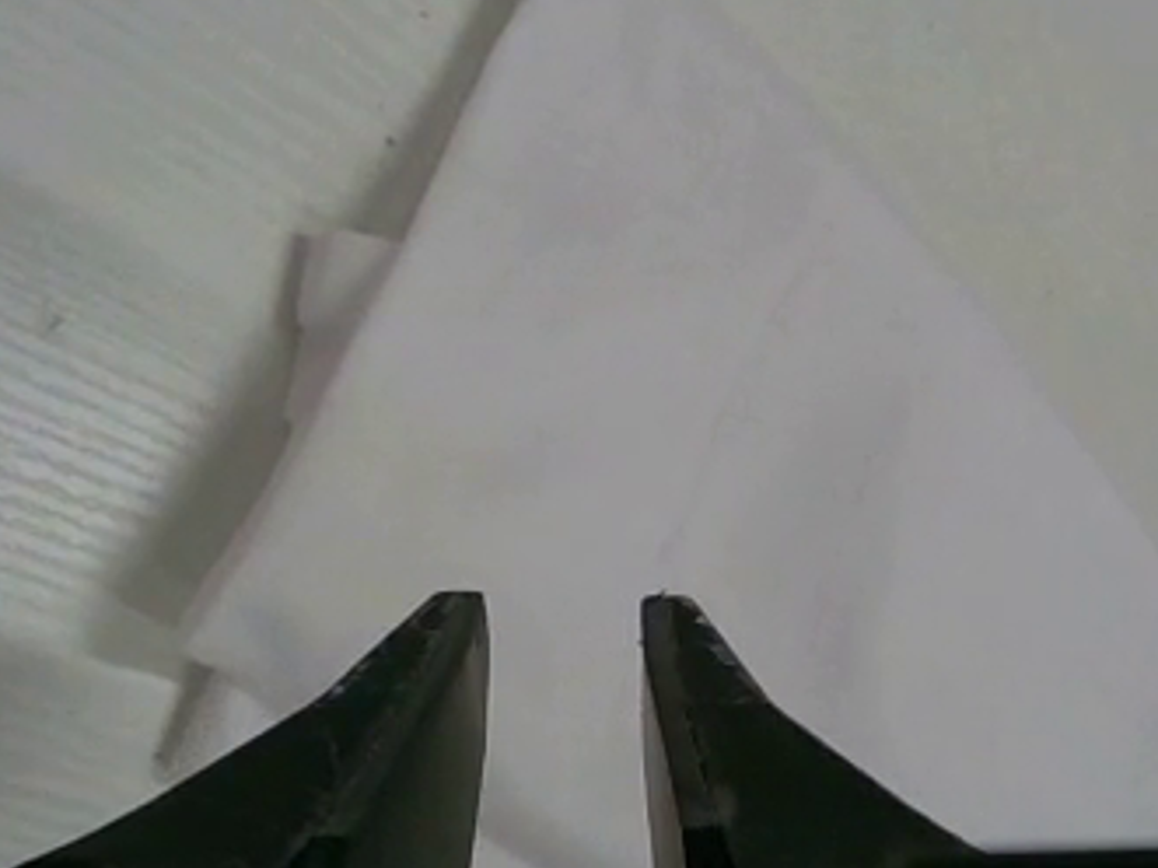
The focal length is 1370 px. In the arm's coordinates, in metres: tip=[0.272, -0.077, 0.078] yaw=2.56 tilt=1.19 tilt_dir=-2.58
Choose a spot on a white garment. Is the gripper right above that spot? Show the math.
White garment: at (652, 351)
Spot straight below the gripper: (226, 631)
Gap right in the image ≈ 0.089 m
Gap up in the image ≈ 0.055 m
Image right, in the arm's axes = (cos(yaw), sin(yaw)) = (cos(2.56), sin(2.56)) = (-0.836, 0.549)
Image up, in the arm's axes = (-sin(yaw), cos(yaw)) = (-0.549, -0.836)
Move = gap right × image right + gap up × image up = 0.089 × (-0.836, 0.549) + 0.055 × (-0.549, -0.836) = (-0.105, 0.003) m
New position = tip + move = (0.272, -0.077) + (-0.105, 0.003) = (0.167, -0.074) m
Distance to move = √((-0.105)² + 0.003²) = 0.105 m
Lined up (within 0.02 m)? 0.105 ≥ 0.02, so no
